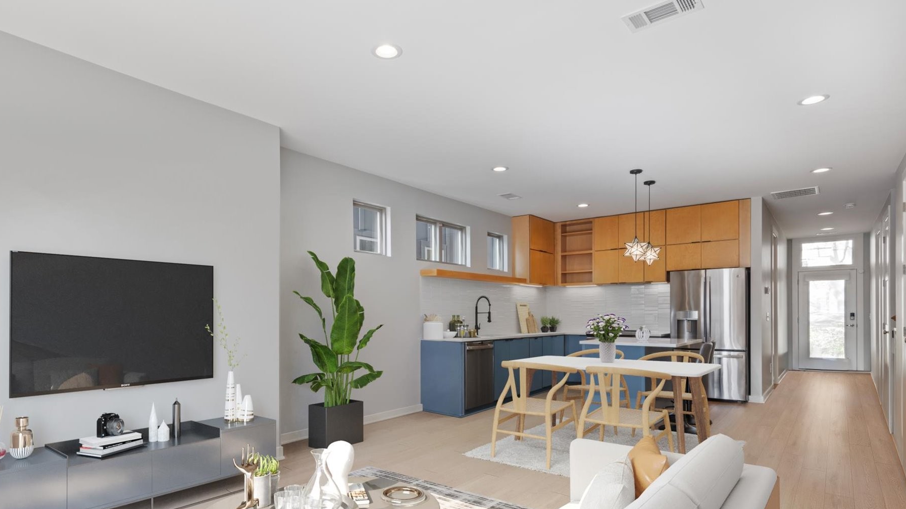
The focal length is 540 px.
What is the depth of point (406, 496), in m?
2.643
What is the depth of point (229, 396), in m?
3.820
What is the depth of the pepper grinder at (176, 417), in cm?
350.8
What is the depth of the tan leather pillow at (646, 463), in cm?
170.1
